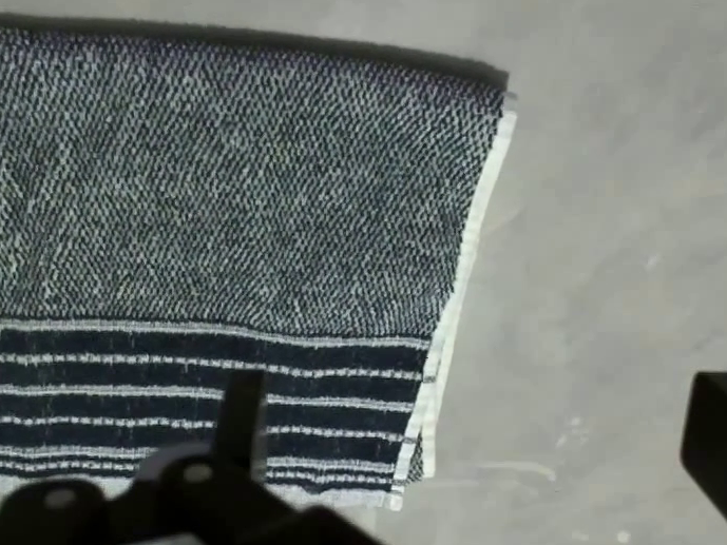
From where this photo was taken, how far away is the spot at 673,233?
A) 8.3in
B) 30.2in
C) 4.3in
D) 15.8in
D) 15.8in
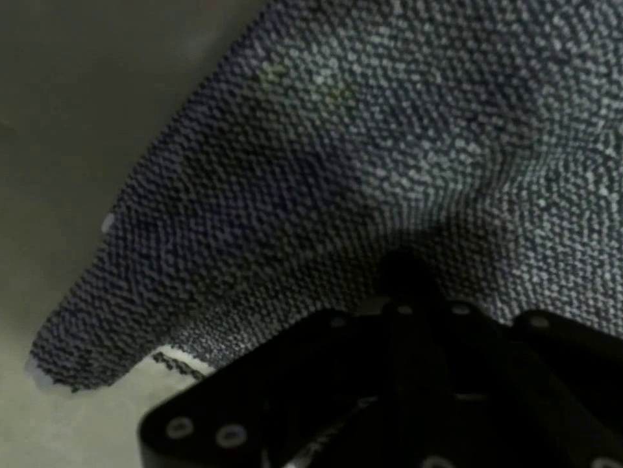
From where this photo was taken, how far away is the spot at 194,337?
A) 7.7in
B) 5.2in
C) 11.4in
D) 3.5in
A) 7.7in
